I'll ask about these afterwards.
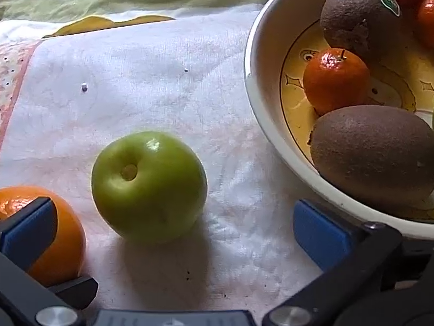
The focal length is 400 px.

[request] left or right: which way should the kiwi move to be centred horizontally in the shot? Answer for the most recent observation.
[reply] Left.
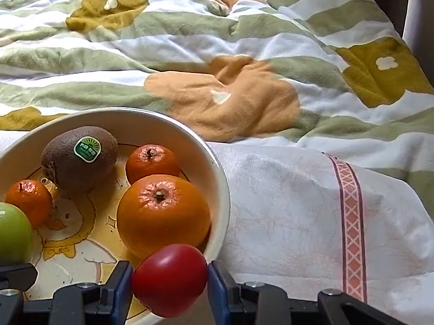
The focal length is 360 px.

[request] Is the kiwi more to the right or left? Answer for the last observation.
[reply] Left.
